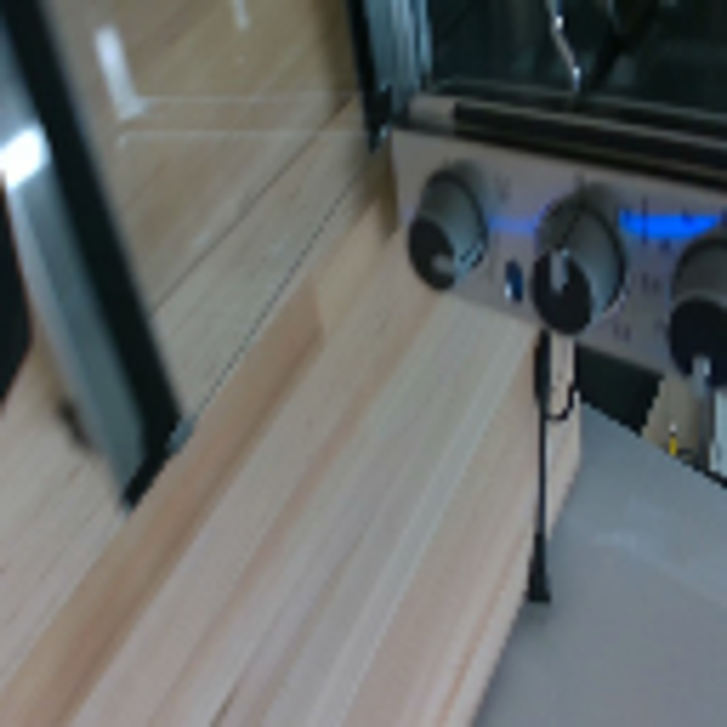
> Which object lies further away from the lens, the spot at column 491, row 99 or the spot at column 445, row 548?
The more distant is the spot at column 445, row 548.
> What's the depth to the oven near column 570, row 173? Measure in millimetres.
I'd say 304 millimeters.
> How far does the spot at column 434, row 582 sit from the spot at column 156, row 627? Measure in millimetres.
Approximately 263 millimeters.
